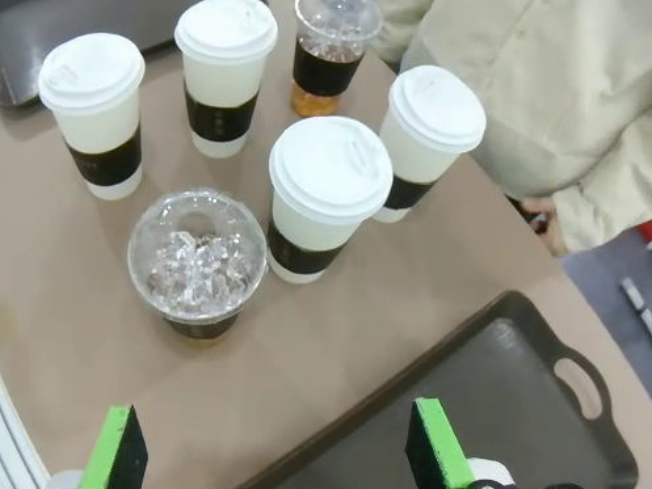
Estimate how far from the lens the spot at (428, 76) is. Give it in cm. Number only. Answer: 39.4
Estimate how far from the lens the spot at (100, 310) is. Give it in cm. Number only. Answer: 41.0
Estimate how far from the lens the spot at (109, 329) is. Give it in cm. Number only. Answer: 40.4
Estimate how far from the lens the spot at (248, 439) is. Give it in cm. Number only. Answer: 38.9
Estimate how far from the lens the spot at (617, 268) is. Give it in cm. Number only. Answer: 174.6
Estimate how far from the lens the spot at (64, 428) is. Give it in cm. Number only. Answer: 35.5
The spot at (227, 248) — depth, in cm? Number only. Answer: 29.2
Length of the straight line joining the spot at (617, 268) and the spot at (428, 76), in cm? Number only. Answer: 178.5
